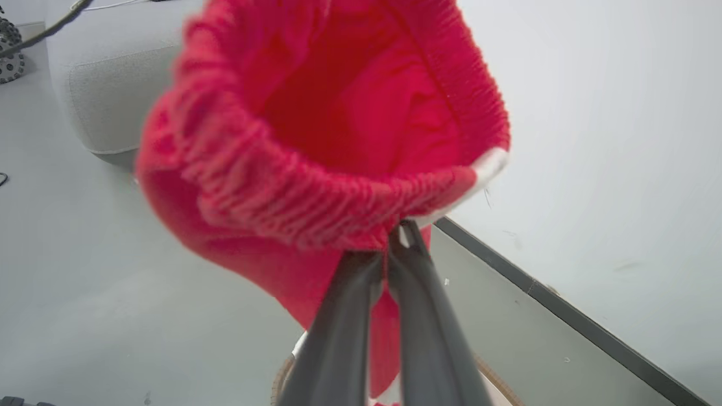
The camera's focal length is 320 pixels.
- How far apart, point to point, are pixel 683,179 and pixel 116,326?
Options: 1706 mm | 902 mm
- 902 mm
- Is pixel 142,222 at less than 1000 mm from the camera?
Options: Yes | No
- Yes
- Is the gap between the camera and pixel 551,353 smaller than 300 mm?
Options: No | Yes
- No
- What is the distance between the camera and pixel 116,326?
Options: 1151 mm | 579 mm
- 579 mm
- Can you tell if pixel 270,312 is closer to the camera than pixel 676,67?
Options: Yes | No
- No
- am i right that pixel 683,179 is further from camera than pixel 135,259
Options: No | Yes
- No
